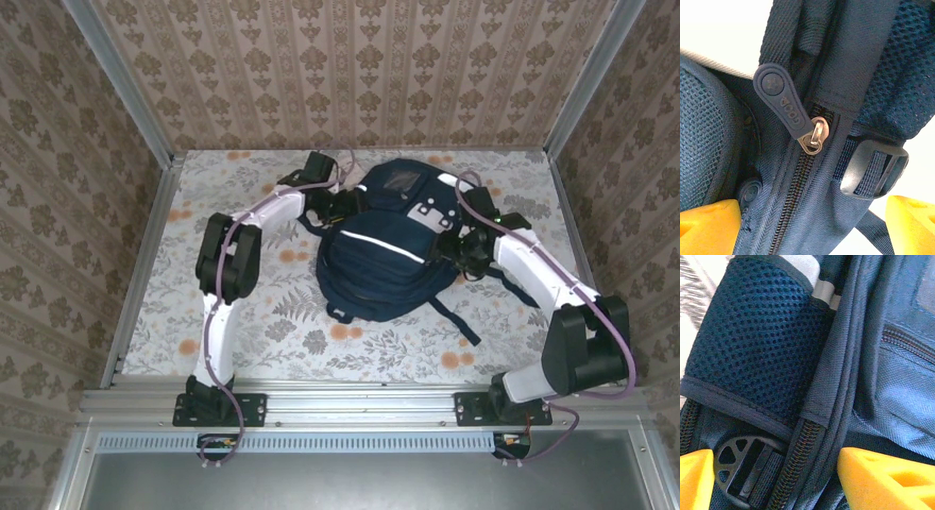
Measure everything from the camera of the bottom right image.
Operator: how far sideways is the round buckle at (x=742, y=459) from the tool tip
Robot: Left: 1.8 cm.
